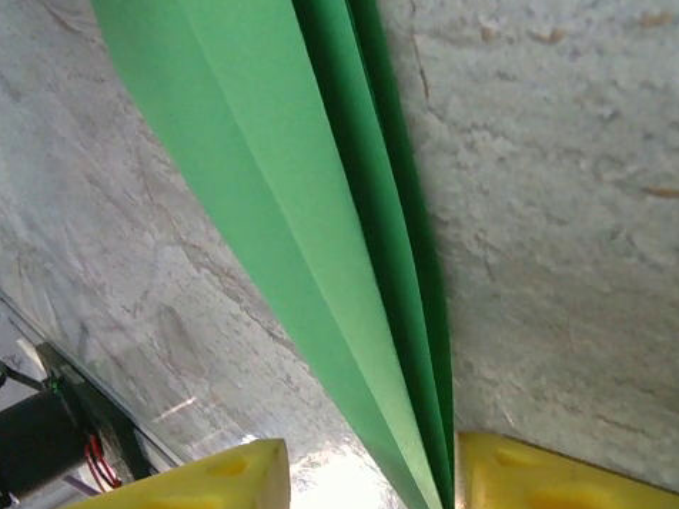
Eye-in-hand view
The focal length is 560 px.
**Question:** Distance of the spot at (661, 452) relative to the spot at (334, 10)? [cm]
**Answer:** 7.2

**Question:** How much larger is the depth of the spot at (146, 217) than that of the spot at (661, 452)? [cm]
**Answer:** 10.9

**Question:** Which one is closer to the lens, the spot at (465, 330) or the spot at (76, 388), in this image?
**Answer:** spot at (465, 330)

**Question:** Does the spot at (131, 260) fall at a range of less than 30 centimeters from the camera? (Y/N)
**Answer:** Y

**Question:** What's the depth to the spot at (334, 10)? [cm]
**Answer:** 7.7

